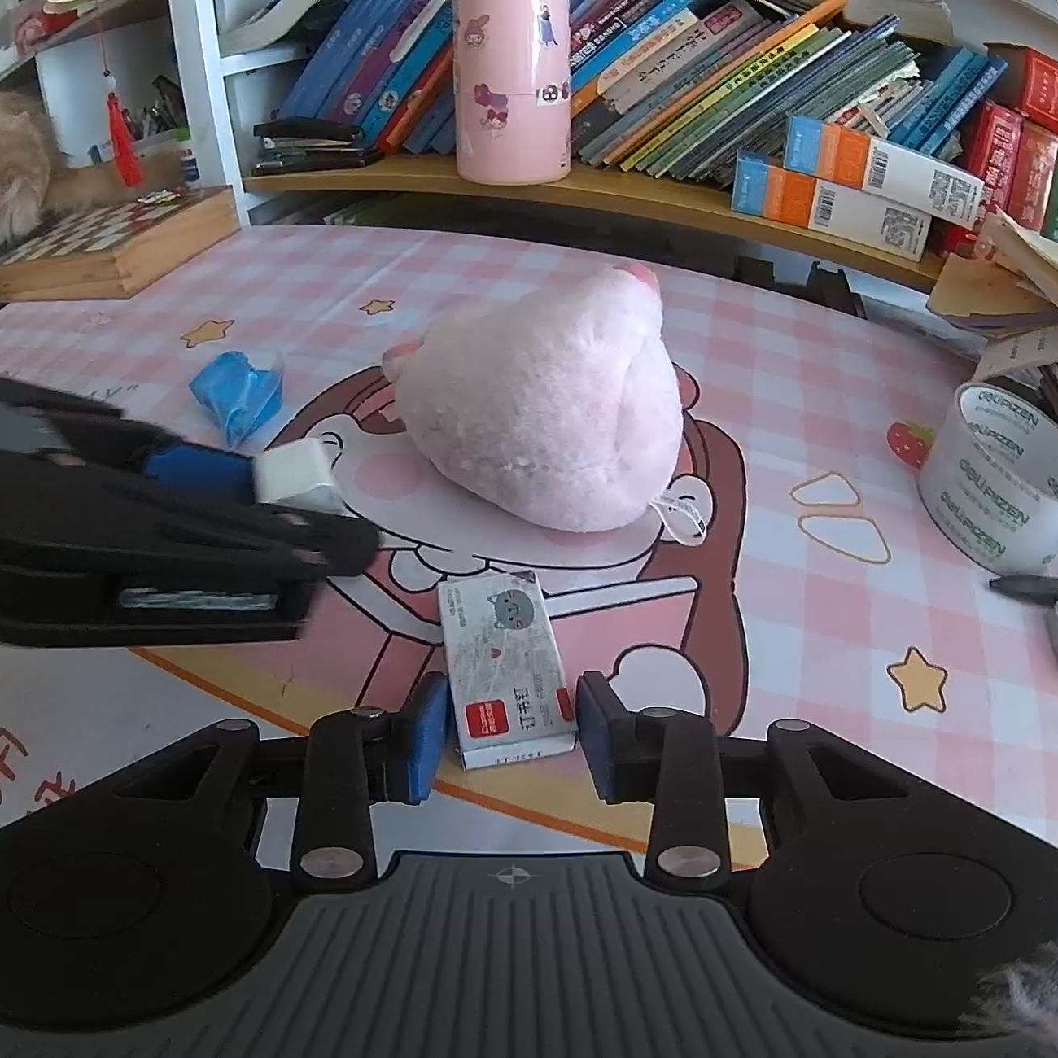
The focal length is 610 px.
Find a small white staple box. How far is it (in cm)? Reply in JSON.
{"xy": [502, 651], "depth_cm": 14.5}
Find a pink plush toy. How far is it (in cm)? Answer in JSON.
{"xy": [548, 406], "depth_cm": 16.4}
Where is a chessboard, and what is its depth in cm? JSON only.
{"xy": [108, 243], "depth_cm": 36.1}
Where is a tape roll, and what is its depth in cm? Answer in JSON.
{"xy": [1007, 481], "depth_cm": 17.5}
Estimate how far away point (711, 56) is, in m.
0.32
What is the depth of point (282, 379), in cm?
28.2
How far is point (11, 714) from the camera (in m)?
0.16
